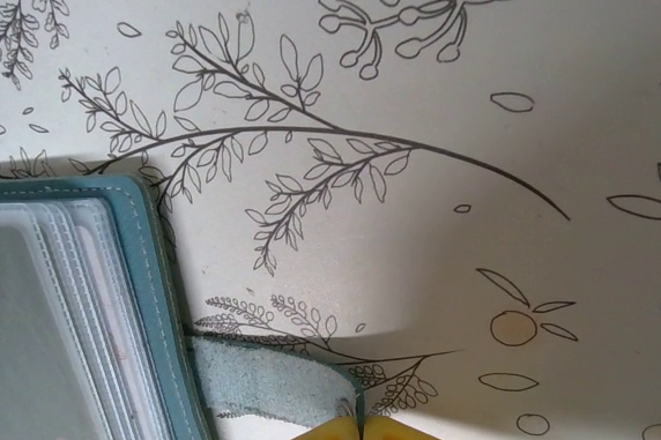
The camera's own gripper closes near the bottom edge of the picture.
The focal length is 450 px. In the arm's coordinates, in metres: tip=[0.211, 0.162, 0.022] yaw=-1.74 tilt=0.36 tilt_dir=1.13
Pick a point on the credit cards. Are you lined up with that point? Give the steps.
Credit cards: at (44, 373)
Going straight down, the gripper lands at: (378, 403)
Offset right in the image ≈ -0.085 m
Offset up in the image ≈ 0.001 m
Image right, in the arm's axes = (cos(yaw), sin(yaw)) = (cos(-1.74), sin(-1.74)) = (-0.168, -0.986)
Image up, in the arm's axes = (-sin(yaw), cos(yaw)) = (0.986, -0.168)
Move = offset right · image right + offset up · image up = -0.085 · (-0.168, -0.986) + 0.001 · (0.986, -0.168) = (0.015, 0.084) m
Goal = tip + move = (0.211, 0.162) + (0.015, 0.084) = (0.226, 0.246) m
Distance to move = √(0.015² + 0.084²) = 0.085 m
Lined up (within 0.02 m)? 0.085 ≥ 0.02, so no
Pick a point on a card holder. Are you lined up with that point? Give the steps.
Card holder: at (155, 326)
Going straight down, the gripper lands at: (378, 403)
Offset right in the image ≈ -0.052 m
Offset up in the image ≈ 0.017 m
Image right, in the arm's axes = (cos(yaw), sin(yaw)) = (cos(-1.74), sin(-1.74)) = (-0.168, -0.986)
Image up, in the arm's axes = (-sin(yaw), cos(yaw)) = (0.986, -0.168)
Move = offset right · image right + offset up · image up = -0.052 · (-0.168, -0.986) + 0.017 · (0.986, -0.168) = (0.025, 0.048) m
Goal = tip + move = (0.211, 0.162) + (0.025, 0.048) = (0.236, 0.210) m
Distance to move = √(0.025² + 0.048²) = 0.054 m
Lined up (within 0.02 m)? 0.054 ≥ 0.02, so no
